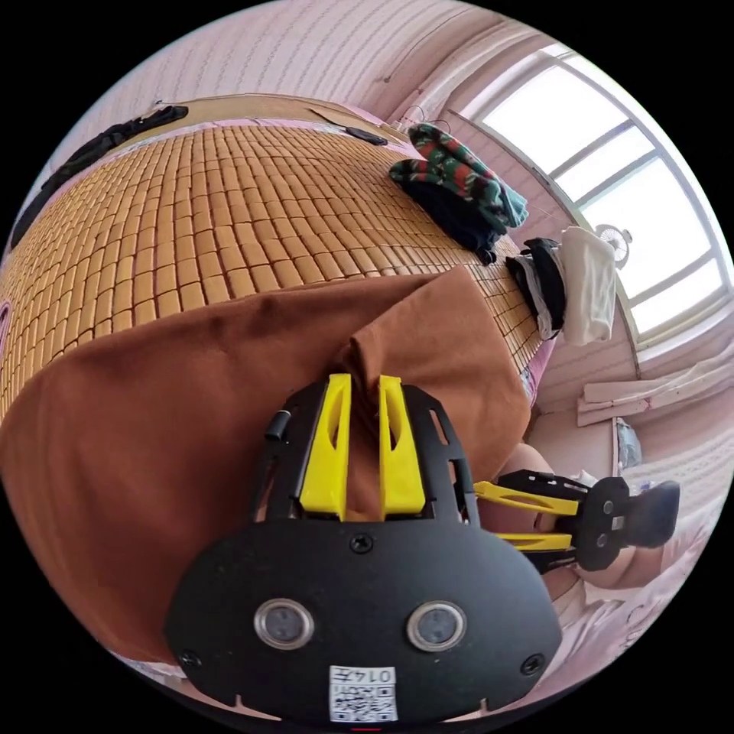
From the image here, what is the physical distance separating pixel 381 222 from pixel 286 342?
0.28m

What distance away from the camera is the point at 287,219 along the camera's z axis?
0.739 ft

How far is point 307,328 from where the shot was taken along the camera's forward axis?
0.18m

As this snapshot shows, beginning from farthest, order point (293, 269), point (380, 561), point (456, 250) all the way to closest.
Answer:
point (456, 250), point (293, 269), point (380, 561)

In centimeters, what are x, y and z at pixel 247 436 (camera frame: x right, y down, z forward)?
(-8.8, 4.5, 13.5)

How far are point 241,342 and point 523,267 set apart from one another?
2.288 ft

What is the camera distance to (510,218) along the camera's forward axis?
35.2 cm

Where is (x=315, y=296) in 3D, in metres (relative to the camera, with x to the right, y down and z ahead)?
(-0.049, -0.069, 0.179)

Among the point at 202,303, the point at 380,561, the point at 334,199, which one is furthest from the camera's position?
the point at 334,199

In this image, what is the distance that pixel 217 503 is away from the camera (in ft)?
0.36

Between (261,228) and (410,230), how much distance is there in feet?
0.84

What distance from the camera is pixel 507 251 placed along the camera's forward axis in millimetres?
622

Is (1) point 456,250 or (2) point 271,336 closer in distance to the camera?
(2) point 271,336

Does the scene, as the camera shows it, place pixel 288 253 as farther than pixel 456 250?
No

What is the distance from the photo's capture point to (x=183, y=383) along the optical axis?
124mm

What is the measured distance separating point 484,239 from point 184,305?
22.22 inches

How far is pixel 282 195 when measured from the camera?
0.758 feet

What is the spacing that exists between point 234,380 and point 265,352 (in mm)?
33

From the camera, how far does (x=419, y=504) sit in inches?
2.40

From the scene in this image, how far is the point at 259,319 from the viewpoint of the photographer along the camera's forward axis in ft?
0.52

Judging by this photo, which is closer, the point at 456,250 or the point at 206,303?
the point at 206,303

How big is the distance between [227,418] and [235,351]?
0.173ft

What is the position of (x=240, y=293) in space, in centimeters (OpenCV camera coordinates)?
(-12.2, -7.6, 17.2)
